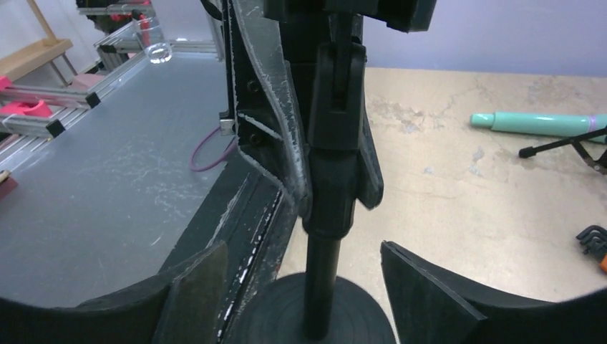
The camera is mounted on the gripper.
Prompt: Determine the left-right offset of the black round-base pole at (x=323, y=249) from the fingertips.
Response: right 0.9 centimetres

